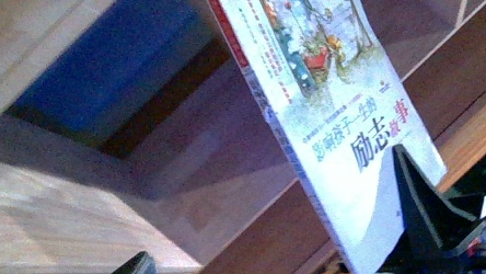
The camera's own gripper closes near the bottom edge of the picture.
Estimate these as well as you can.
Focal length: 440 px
<question>How distant is the thin white paperback at pixel (319, 72) from the gripper fingertips?
(A) 38.8 cm
(B) 19.1 cm</question>
<answer>(B)</answer>
